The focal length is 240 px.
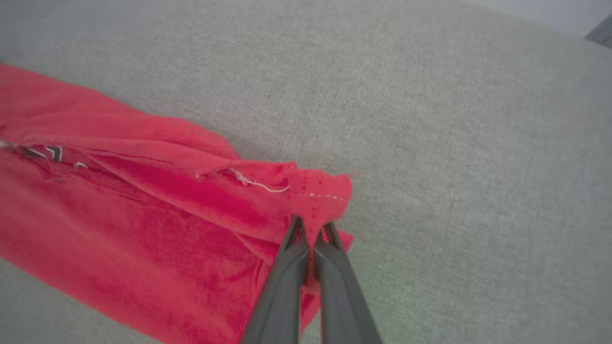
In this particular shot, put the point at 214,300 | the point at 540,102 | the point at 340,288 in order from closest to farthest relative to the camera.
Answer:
the point at 340,288, the point at 214,300, the point at 540,102

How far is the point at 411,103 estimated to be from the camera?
0.185 metres

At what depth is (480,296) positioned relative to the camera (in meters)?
0.147

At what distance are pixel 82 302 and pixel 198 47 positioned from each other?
21.9 cm

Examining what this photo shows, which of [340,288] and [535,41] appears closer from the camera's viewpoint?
[340,288]

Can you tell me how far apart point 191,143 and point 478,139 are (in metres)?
0.210

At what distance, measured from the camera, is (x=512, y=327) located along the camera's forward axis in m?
0.142

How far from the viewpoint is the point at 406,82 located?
0.192 m

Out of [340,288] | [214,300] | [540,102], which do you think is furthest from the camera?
[540,102]

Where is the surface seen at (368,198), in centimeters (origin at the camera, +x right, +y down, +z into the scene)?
(4.5, 2.0, 16.6)

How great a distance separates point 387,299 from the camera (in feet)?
0.492

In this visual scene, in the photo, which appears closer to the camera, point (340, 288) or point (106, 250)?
point (340, 288)

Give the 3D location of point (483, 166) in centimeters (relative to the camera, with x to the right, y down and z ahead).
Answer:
(13.0, -0.3, 17.0)

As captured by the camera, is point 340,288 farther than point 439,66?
No

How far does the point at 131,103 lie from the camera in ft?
0.651

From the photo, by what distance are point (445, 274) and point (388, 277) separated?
0.037 m

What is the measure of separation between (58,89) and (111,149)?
0.325 feet

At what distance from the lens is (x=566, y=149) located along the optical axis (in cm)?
17.4

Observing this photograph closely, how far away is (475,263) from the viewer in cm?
15.3

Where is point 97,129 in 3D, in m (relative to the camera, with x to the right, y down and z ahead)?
(-0.153, -0.031, 0.169)

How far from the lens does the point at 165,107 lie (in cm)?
19.5

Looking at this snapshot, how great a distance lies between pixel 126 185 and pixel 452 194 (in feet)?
0.765

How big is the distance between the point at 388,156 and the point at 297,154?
0.067 meters
